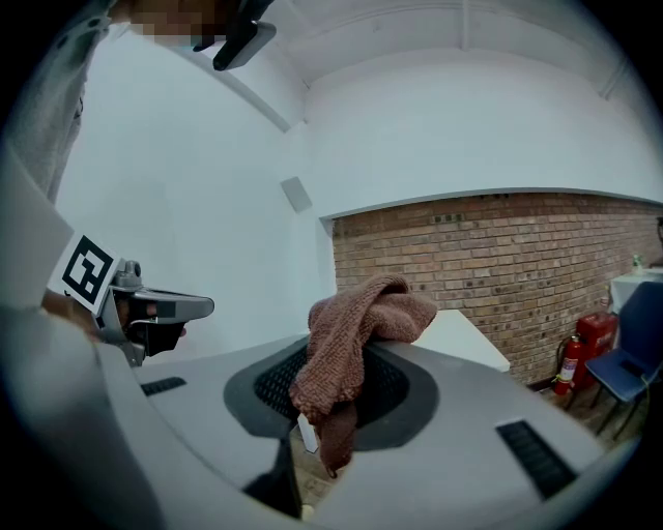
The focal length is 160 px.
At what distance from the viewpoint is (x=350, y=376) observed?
0.075 meters

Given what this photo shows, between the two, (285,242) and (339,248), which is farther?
(339,248)

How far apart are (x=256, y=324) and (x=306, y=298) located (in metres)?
0.380

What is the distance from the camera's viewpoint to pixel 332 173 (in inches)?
41.17

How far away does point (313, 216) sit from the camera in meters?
1.043

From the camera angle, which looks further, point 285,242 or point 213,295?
point 285,242

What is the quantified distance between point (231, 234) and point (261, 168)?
0.485 meters

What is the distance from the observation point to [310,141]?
109.6cm

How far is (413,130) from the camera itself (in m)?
0.793

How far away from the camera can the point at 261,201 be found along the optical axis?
83.4 centimetres

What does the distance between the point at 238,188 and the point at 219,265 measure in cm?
40.7

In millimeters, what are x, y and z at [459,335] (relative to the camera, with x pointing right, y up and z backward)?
(499, -298, -485)

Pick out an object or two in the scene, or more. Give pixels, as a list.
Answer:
- small white tag (306, 434)
- rust-brown knitted cloth (357, 316)

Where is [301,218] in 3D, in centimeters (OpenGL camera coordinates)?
(-21.8, 29.5, -107.7)

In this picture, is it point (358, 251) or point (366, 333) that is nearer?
point (366, 333)

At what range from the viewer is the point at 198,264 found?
510 millimetres

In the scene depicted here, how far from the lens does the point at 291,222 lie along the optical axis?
3.467 ft

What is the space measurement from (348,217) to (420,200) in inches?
20.11
